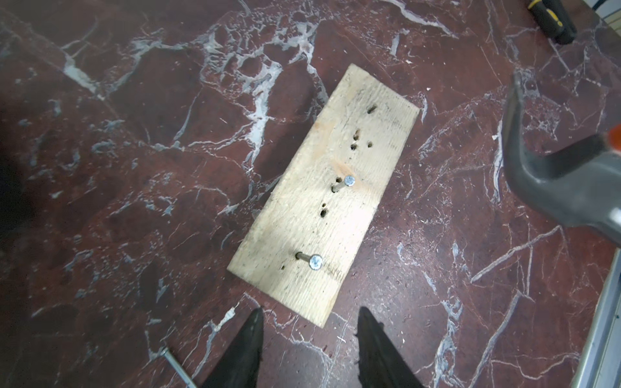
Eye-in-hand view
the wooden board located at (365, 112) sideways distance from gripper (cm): right by 5.1
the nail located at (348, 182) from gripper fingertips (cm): 9.7
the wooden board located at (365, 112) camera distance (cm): 19.8
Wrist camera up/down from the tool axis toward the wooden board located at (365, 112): up
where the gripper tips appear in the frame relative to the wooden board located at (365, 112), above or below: below
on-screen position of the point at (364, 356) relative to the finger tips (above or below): below
